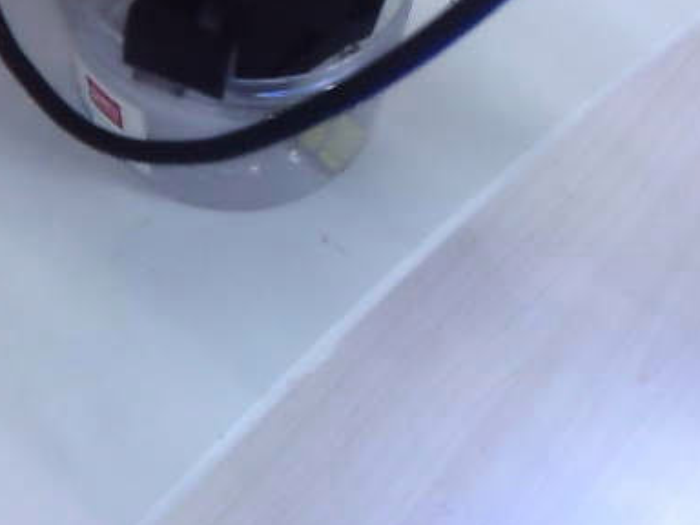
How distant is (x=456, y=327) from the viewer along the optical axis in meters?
0.326

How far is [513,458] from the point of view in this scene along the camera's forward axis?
1.013 ft

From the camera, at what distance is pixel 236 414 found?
0.785 feet

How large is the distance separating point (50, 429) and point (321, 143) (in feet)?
0.373

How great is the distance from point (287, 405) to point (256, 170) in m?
0.095

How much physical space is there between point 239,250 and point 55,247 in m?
0.054

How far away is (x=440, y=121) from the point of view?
0.290m

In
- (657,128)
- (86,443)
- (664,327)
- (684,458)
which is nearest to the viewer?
(86,443)

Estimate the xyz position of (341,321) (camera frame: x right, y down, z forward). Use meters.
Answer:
(-0.003, 0.018, 0.256)

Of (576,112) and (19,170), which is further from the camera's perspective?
(576,112)

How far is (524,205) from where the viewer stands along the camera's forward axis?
353 mm

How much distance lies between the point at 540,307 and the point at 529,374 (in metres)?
0.030

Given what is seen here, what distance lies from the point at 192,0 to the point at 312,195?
119mm

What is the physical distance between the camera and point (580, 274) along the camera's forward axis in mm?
344

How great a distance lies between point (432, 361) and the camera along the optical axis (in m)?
0.319

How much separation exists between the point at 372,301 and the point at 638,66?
146 mm

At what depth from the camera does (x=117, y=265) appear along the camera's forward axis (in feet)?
0.823

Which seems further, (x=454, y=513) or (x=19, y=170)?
(x=454, y=513)

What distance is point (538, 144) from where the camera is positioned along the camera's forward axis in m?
0.294

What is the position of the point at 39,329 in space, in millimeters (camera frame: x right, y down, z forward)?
(-89, 19, 240)

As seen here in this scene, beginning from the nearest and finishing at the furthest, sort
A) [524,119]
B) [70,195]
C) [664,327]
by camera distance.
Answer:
[70,195], [524,119], [664,327]

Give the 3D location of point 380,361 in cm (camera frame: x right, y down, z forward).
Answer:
(1.2, 3.8, 31.5)

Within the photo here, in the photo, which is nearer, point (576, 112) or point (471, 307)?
point (576, 112)
